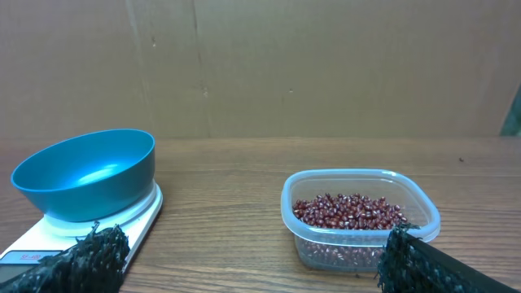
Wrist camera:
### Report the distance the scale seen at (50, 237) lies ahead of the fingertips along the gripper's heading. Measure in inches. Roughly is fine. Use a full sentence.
The axial distance from the jaws to the scale seen at (50, 237) is 7in.

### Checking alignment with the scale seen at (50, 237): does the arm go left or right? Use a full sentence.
In the photo, the scale seen at (50, 237) is found to the left of the gripper.

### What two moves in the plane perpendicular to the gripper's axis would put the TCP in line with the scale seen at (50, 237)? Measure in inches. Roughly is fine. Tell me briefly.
It's 10in left and 7in down.

